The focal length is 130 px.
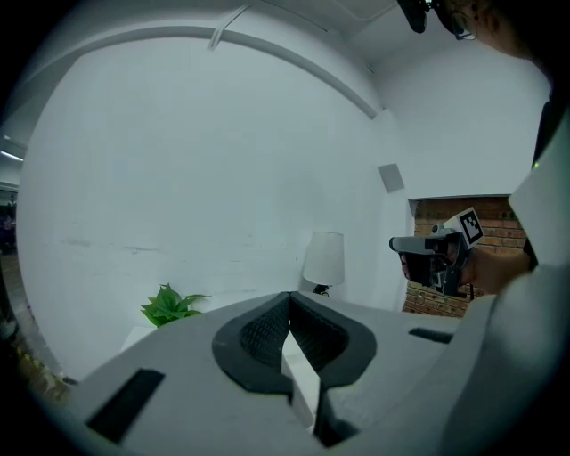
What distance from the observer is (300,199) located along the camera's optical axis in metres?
0.554

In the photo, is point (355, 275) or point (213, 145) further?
point (355, 275)

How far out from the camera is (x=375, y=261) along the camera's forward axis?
0.872 meters

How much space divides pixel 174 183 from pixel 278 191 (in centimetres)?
36.2

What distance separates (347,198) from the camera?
0.693 meters

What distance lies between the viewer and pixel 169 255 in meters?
0.342

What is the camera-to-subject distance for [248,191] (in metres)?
0.454

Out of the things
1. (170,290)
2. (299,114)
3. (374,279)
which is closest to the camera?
(170,290)

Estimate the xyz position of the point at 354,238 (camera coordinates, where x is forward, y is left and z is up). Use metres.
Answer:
(0.730, -0.390, -0.065)

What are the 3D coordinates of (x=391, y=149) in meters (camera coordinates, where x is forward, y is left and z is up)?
(0.825, -0.837, 0.623)

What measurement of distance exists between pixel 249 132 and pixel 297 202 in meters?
0.337

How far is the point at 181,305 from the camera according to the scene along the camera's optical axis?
290mm

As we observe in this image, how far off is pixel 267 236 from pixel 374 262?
2.736 ft

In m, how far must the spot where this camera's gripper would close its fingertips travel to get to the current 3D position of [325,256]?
0.351

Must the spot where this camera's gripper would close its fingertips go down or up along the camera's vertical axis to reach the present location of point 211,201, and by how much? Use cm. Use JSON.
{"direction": "up", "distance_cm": 13.6}

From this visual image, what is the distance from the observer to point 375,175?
0.843m

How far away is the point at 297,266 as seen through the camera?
559 mm

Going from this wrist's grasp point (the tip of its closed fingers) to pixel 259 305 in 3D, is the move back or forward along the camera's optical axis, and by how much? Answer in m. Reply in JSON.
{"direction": "back", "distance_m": 0.024}

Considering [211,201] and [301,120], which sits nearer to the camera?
[211,201]

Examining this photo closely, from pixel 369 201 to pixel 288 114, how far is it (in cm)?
70.1

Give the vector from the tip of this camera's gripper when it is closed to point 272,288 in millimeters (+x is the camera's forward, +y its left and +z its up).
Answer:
(397, 65, -190)

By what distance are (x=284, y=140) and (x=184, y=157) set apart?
0.385 m

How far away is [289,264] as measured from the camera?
0.539m

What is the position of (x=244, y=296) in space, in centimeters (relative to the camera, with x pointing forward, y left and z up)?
(45.7, 15.6, -25.7)

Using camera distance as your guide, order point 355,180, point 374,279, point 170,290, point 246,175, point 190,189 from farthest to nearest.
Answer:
1. point 374,279
2. point 355,180
3. point 246,175
4. point 190,189
5. point 170,290

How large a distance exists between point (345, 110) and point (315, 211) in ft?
2.503

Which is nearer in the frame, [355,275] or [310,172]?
[310,172]
